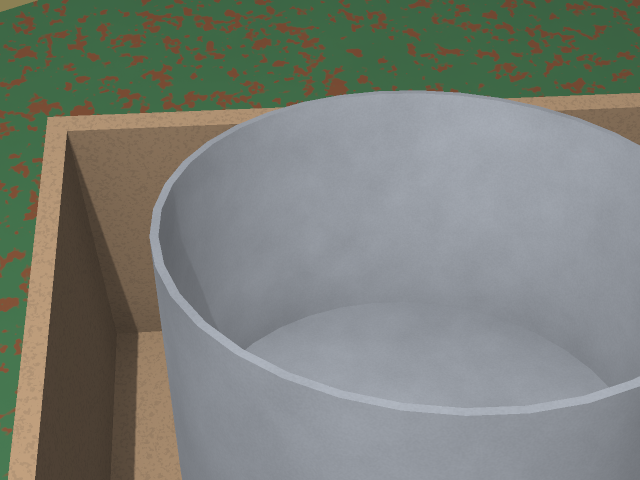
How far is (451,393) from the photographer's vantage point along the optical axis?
0.438 m

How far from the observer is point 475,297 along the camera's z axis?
48.3 cm

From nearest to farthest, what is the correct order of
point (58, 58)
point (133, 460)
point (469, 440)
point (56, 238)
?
1. point (469, 440)
2. point (56, 238)
3. point (133, 460)
4. point (58, 58)

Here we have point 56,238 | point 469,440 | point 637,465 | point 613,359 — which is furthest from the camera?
point 613,359

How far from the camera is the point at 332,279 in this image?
0.477 metres

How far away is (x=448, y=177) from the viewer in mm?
453

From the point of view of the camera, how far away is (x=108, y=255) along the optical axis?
517mm

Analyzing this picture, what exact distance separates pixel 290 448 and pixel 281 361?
159mm

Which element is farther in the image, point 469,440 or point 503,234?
point 503,234

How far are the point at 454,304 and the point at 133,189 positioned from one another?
16.4cm

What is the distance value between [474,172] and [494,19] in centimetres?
34.4

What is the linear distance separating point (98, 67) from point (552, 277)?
1.296 feet

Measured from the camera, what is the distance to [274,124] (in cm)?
41.7

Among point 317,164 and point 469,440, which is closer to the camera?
point 469,440

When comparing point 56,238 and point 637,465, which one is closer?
point 637,465

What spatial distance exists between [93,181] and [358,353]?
0.148 metres

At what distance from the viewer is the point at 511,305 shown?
0.475 metres

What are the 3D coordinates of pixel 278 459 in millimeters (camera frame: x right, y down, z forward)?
(-13, 66, 302)

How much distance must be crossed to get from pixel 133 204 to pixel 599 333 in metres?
0.226

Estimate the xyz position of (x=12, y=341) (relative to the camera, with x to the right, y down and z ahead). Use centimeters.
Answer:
(-17.6, 5.8, 57.4)

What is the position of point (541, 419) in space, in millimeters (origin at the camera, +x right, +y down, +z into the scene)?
(60, 49, 273)

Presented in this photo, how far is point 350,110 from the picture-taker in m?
0.432

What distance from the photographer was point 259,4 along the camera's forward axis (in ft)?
2.494
